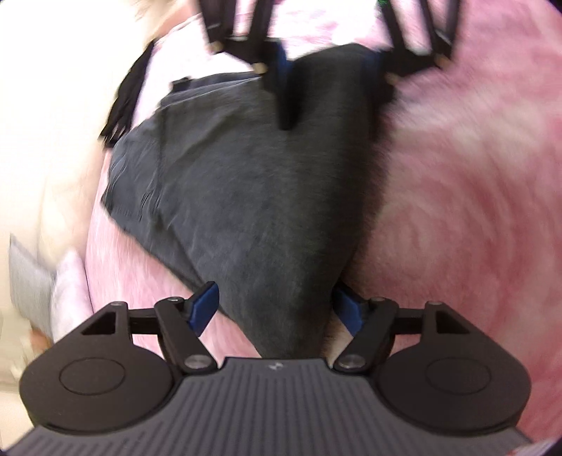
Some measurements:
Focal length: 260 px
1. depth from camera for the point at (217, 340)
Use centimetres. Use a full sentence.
The image puts the point at (217, 340) at a depth of 25.0 centimetres.
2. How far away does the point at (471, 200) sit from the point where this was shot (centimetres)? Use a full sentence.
The camera's distance to the point at (471, 200) comes out to 11.1 centimetres.
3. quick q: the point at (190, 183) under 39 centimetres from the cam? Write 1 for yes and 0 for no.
1
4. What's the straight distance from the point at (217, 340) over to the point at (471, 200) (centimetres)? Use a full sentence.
As the crow flies, the point at (217, 340) to the point at (471, 200) is 25.5 centimetres.
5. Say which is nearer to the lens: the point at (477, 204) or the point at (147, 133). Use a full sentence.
The nearer to the camera, of the point at (477, 204) and the point at (147, 133), is the point at (477, 204).
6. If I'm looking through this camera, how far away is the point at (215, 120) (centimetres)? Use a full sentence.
The camera's distance to the point at (215, 120) comes out to 24.9 centimetres.
